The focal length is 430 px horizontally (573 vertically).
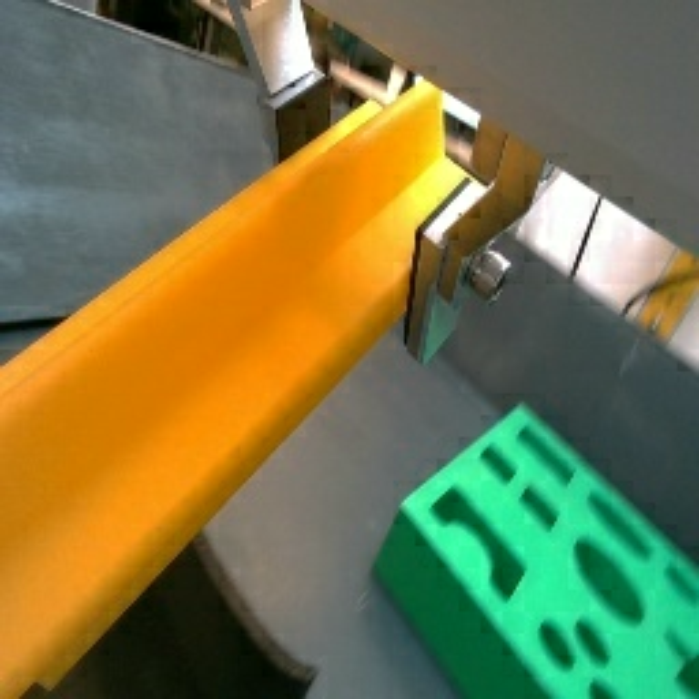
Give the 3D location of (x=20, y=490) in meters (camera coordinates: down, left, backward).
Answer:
(0.021, 0.065, -0.085)

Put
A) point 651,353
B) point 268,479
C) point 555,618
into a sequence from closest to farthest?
point 555,618 < point 268,479 < point 651,353

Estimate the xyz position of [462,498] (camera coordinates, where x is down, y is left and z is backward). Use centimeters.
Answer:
(8.1, -8.8, -30.9)

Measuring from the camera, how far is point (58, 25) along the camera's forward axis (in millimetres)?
363

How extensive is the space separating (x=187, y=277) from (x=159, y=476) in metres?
0.03

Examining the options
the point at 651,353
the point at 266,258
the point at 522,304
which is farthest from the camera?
the point at 522,304

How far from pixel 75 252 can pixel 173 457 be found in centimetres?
31.7

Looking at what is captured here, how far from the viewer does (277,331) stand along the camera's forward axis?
109mm

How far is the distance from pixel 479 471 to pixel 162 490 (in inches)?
11.38

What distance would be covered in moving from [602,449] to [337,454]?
0.31m

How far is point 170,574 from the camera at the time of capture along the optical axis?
0.684 feet

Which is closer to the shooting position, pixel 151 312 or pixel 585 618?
pixel 151 312

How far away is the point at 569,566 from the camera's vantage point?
0.30m

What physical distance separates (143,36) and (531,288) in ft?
1.54

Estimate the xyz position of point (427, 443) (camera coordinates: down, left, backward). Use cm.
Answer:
(7.1, -8.6, -42.6)

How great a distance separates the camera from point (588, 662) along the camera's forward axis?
0.817ft

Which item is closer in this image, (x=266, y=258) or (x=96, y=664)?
(x=266, y=258)

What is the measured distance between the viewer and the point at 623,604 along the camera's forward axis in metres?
0.32

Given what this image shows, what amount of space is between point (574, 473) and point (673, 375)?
14.6cm

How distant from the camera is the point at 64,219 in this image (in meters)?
0.34

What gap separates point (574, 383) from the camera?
1.582ft

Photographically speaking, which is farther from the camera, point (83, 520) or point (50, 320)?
point (50, 320)

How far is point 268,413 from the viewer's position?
0.10 metres
